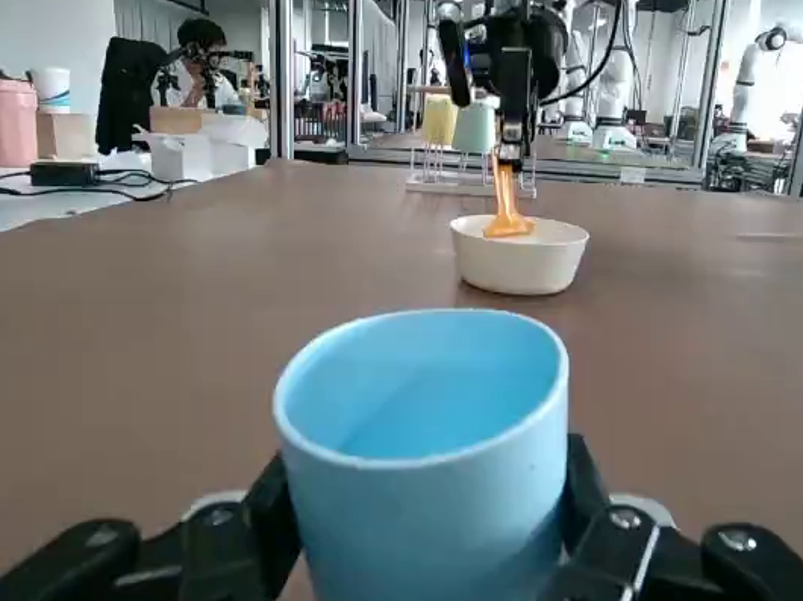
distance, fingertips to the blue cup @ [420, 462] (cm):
6
